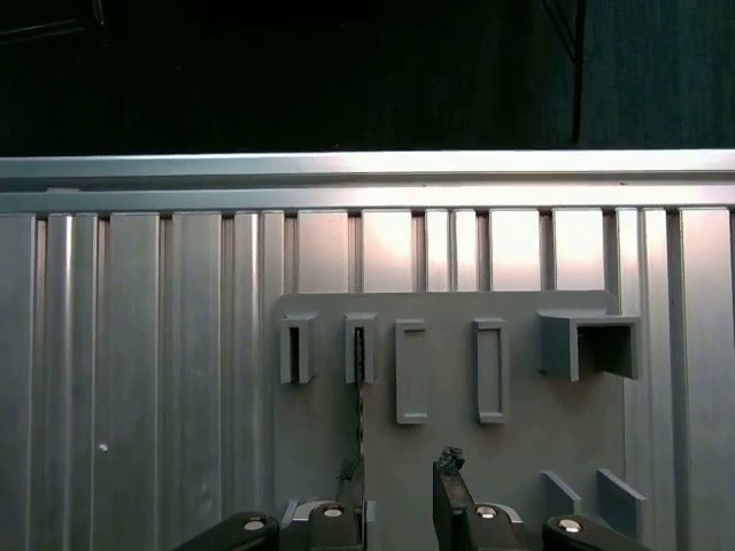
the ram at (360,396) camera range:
26.4 centimeters
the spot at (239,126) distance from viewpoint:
111.8 centimeters
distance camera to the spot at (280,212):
28.6 centimeters
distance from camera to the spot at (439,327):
27.4 centimeters
